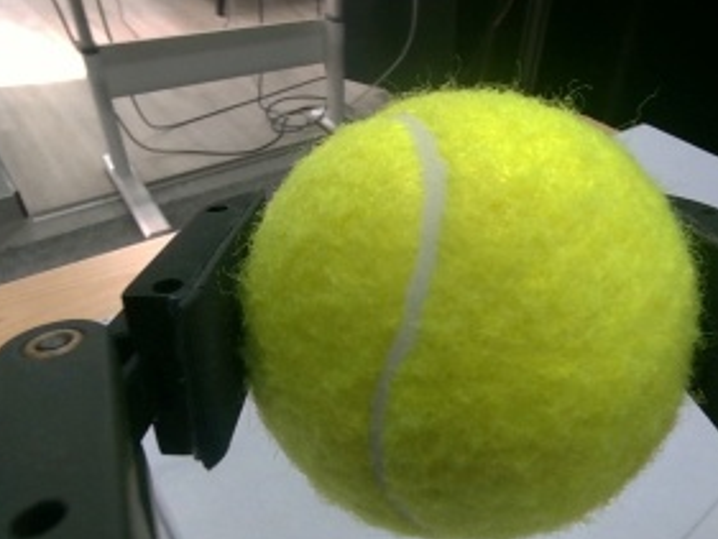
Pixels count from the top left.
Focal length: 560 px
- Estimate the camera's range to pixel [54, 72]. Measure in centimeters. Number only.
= 247.7
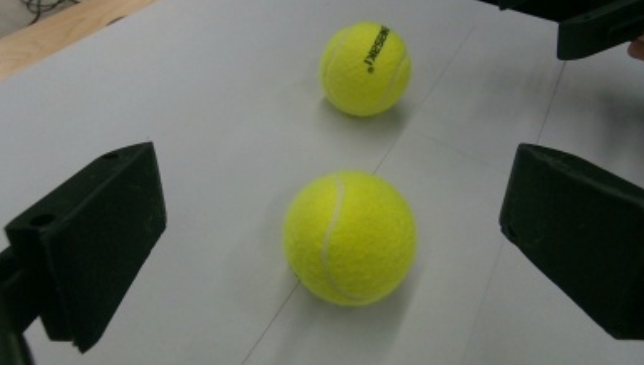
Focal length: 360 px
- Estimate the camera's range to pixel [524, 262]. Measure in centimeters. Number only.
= 22.0
